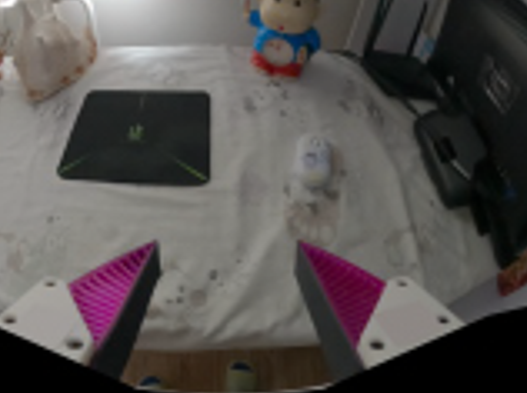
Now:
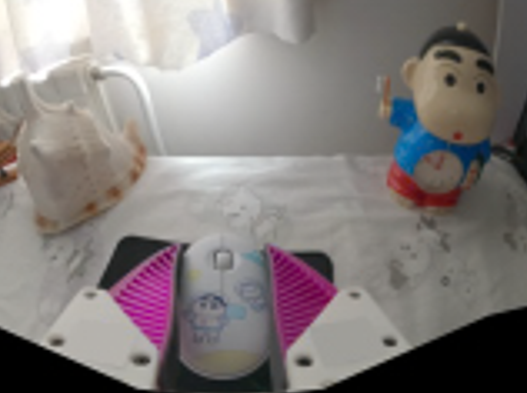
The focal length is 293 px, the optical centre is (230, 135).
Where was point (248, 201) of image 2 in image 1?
[162, 68]
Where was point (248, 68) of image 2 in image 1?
out of view
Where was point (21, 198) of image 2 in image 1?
[10, 87]
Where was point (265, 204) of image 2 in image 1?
[173, 69]
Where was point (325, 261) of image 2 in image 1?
[205, 97]
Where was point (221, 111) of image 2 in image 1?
[145, 21]
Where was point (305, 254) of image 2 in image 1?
[195, 93]
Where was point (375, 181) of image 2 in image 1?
[242, 59]
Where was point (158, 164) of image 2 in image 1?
[105, 52]
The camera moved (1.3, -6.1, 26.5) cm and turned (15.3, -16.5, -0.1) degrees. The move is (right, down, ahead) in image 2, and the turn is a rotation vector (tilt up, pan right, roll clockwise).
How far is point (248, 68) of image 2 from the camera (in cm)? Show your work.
Same point in image 1: out of view, so can't triangulate
Estimated depth ~ 63.6 cm
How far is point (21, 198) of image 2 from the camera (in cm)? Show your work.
Same point in image 1: (10, 87)
Lens distortion: too large to triangulate
Estimated depth ~ 39.3 cm
